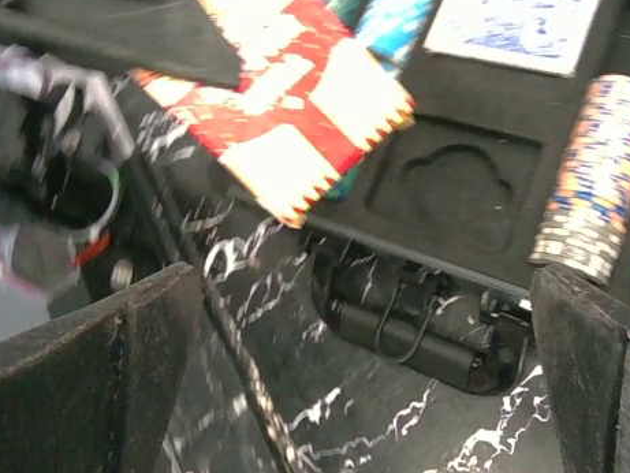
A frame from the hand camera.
Along the approach axis only, how far from the fingertips to the blue-backed card deck? Use centimeters. No need to be exact.
Approximately 23 centimeters
what's the side-to-side gap from the fingers to the blue-backed card deck
Use centimeters. No need to be exact.
Right by 8 centimeters
